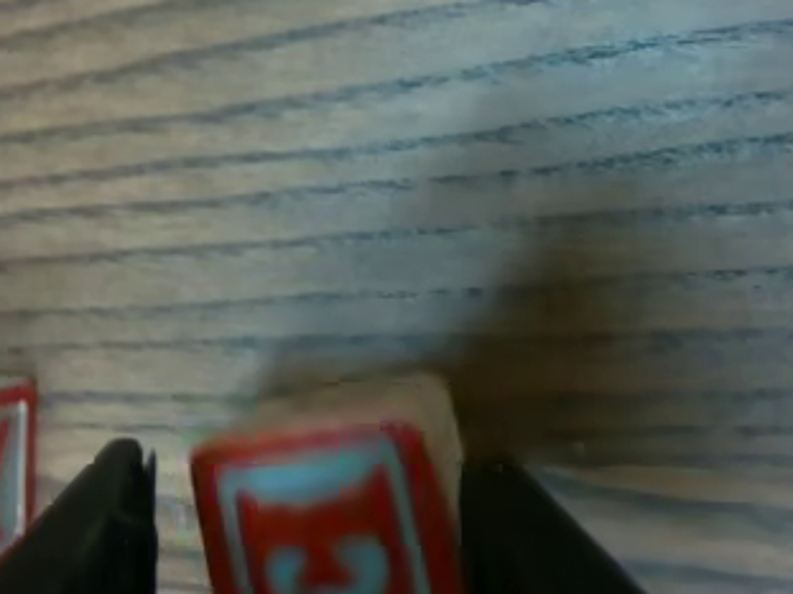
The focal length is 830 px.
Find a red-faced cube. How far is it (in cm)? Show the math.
Location: (325, 485)
Opposite edges: (201, 520), (451, 511)
Span in pixels = sqrt((451 - 201)^2 + (520 - 511)^2) = 250 px
True span: about 2.6 cm
Distance from the camera = focal length * true span / span in pixels = 830 * 2.6 / 250 = 8.6 cm
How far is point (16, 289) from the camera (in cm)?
14.2
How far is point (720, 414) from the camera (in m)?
0.114
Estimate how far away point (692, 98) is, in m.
0.117
